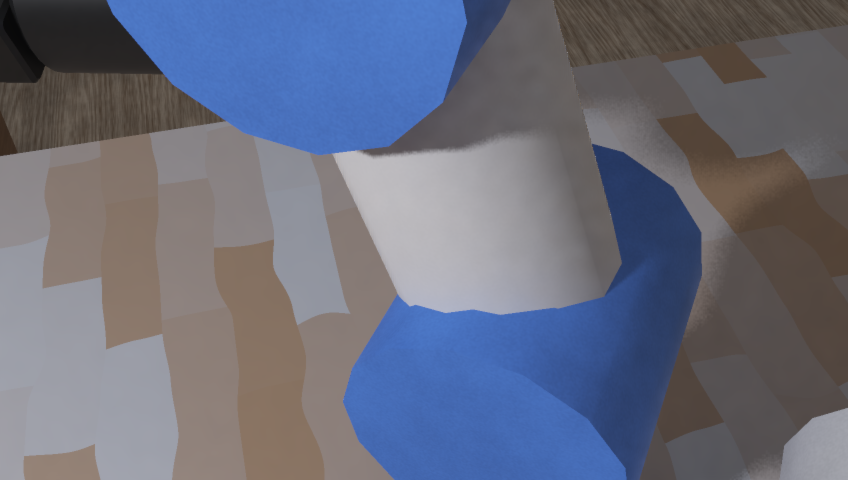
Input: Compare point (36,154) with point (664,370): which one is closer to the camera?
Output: point (664,370)
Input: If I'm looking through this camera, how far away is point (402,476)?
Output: 0.258m
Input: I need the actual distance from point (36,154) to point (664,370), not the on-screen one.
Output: 0.451m
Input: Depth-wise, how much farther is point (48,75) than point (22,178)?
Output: 1.493m
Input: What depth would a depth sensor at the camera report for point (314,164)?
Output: 0.555m
